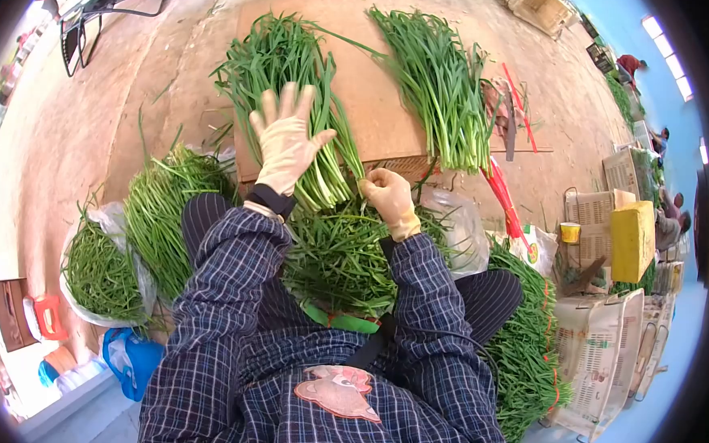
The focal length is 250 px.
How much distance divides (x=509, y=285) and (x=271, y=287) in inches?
18.37

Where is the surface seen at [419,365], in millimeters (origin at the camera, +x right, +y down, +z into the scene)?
(107, 227, 335)

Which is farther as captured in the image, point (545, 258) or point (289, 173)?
point (545, 258)

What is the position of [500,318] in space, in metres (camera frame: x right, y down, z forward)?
(0.299, 0.192, 0.410)

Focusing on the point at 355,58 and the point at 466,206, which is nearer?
the point at 355,58

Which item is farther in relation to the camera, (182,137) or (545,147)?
(182,137)

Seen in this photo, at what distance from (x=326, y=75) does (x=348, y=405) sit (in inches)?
22.36

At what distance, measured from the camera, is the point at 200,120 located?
2.616 feet

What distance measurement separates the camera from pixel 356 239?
0.603 m

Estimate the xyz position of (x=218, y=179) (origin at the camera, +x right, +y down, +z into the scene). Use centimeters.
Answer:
(-42.8, -13.4, 69.0)

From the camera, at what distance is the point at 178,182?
0.629 metres

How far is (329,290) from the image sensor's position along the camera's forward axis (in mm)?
599

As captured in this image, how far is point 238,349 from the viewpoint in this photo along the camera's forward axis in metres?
0.252

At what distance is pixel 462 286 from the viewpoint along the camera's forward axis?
50.7cm

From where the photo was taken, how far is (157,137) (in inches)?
29.78

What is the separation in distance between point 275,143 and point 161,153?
79.4 centimetres

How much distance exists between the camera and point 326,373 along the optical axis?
24.9cm

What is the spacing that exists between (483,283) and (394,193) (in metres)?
0.282

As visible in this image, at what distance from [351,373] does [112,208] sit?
38.00 inches

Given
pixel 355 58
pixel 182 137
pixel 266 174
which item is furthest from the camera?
pixel 182 137

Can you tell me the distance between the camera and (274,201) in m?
0.319

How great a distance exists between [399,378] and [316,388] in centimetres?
21.7

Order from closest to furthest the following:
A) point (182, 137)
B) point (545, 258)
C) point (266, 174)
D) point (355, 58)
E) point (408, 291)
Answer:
point (266, 174) < point (408, 291) < point (355, 58) < point (182, 137) < point (545, 258)
